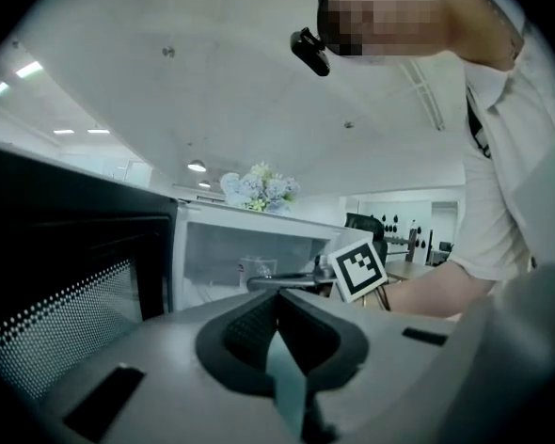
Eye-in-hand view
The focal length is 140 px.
Input: How distant is the surface at <370, 333> from the surface at <180, 277> (mm)? Number only.
Output: 231
Input: distance from camera to the surface at <180, 277> (mm)? Number only.
Output: 180
Input: Tell me if the surface at <260, 118> is nearer to the camera than 1000 mm. (yes/no)
Output: No
